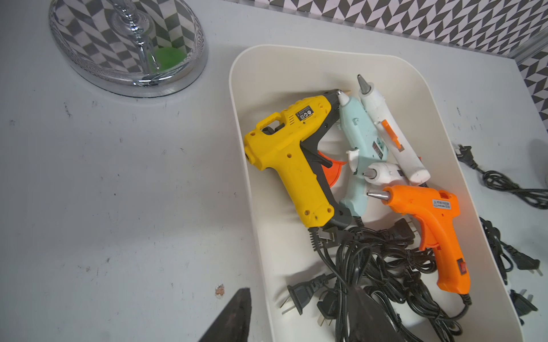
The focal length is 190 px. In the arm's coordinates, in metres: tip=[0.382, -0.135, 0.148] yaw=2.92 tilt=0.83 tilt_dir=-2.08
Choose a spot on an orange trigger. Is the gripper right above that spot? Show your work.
Orange trigger: pixel (332, 172)
Going straight down, the gripper lands at: (247, 262)
Offset right in the picture ≈ 0.103 m
Offset up in the picture ≈ 0.100 m
Picture right, in the arm's axes = (cos(yaw), sin(yaw)) = (cos(2.92), sin(2.92)) = (-0.976, 0.220)
Picture up, in the arm's axes = (-sin(yaw), cos(yaw)) = (-0.220, -0.976)
Move = offset right × picture right + offset up × picture up = 0.103 × (-0.976, 0.220) + 0.100 × (-0.220, -0.976) = (-0.123, -0.075) m
Goal = tip + move = (0.382, -0.135) + (-0.123, -0.075) = (0.259, -0.210) m
Distance to move = √((-0.123)² + (-0.075)²) = 0.144 m
Lined up (within 0.02 m)? 0.144 ≥ 0.02, so no
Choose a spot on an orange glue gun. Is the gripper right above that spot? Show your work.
Orange glue gun: pixel (432, 205)
Going straight down, the gripper lands at: (247, 262)
Offset right in the picture ≈ 0.202 m
Offset up in the picture ≈ 0.056 m
Picture right, in the arm's axes = (cos(yaw), sin(yaw)) = (cos(2.92), sin(2.92)) = (-0.976, 0.220)
Picture up, in the arm's axes = (-sin(yaw), cos(yaw)) = (-0.220, -0.976)
Move = offset right × picture right + offset up × picture up = 0.202 × (-0.976, 0.220) + 0.056 × (-0.220, -0.976) = (-0.209, -0.010) m
Goal = tip + move = (0.382, -0.135) + (-0.209, -0.010) = (0.173, -0.145) m
Distance to move = √((-0.209)² + (-0.010)²) = 0.209 m
Lined up (within 0.02 m)? 0.209 ≥ 0.02, so no
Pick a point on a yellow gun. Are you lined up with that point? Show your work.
Yellow gun: pixel (282, 148)
Going straight down, the gripper lands at: (247, 262)
Offset right in the picture ≈ 0.026 m
Offset up in the picture ≈ 0.108 m
Picture right, in the arm's axes = (cos(yaw), sin(yaw)) = (cos(2.92), sin(2.92)) = (-0.976, 0.220)
Picture up, in the arm's axes = (-sin(yaw), cos(yaw)) = (-0.220, -0.976)
Move = offset right × picture right + offset up × picture up = 0.026 × (-0.976, 0.220) + 0.108 × (-0.220, -0.976) = (-0.049, -0.100) m
Goal = tip + move = (0.382, -0.135) + (-0.049, -0.100) = (0.333, -0.235) m
Distance to move = √((-0.049)² + (-0.100)²) = 0.111 m
Lined up (within 0.02 m)? 0.111 ≥ 0.02, so no
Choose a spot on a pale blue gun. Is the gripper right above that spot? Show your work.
Pale blue gun: pixel (370, 151)
Going straight down, the gripper lands at: (247, 262)
Offset right in the picture ≈ 0.144 m
Offset up in the picture ≈ 0.123 m
Picture right, in the arm's axes = (cos(yaw), sin(yaw)) = (cos(2.92), sin(2.92)) = (-0.976, 0.220)
Picture up, in the arm's axes = (-sin(yaw), cos(yaw)) = (-0.220, -0.976)
Move = offset right × picture right + offset up × picture up = 0.144 × (-0.976, 0.220) + 0.123 × (-0.220, -0.976) = (-0.168, -0.088) m
Goal = tip + move = (0.382, -0.135) + (-0.168, -0.088) = (0.214, -0.223) m
Distance to move = √((-0.168)² + (-0.088)²) = 0.190 m
Lined up (within 0.02 m)? 0.190 ≥ 0.02, so no
